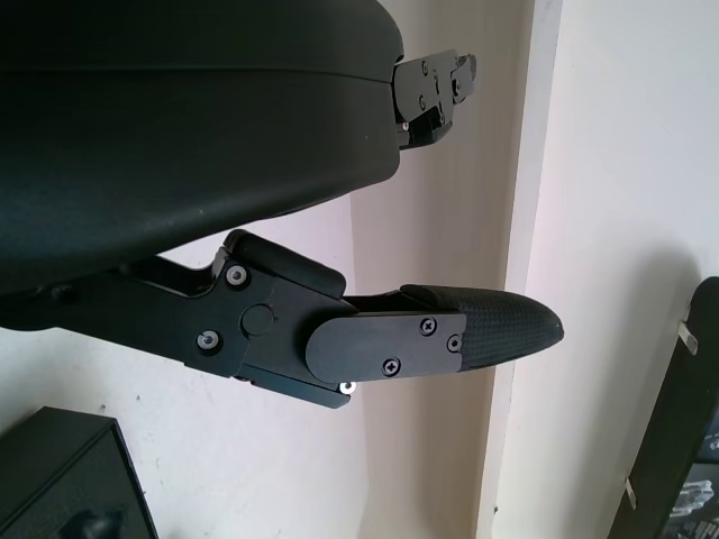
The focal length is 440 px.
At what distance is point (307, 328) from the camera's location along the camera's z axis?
86 millimetres

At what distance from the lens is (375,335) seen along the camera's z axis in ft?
0.30

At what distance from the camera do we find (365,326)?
8.9 centimetres
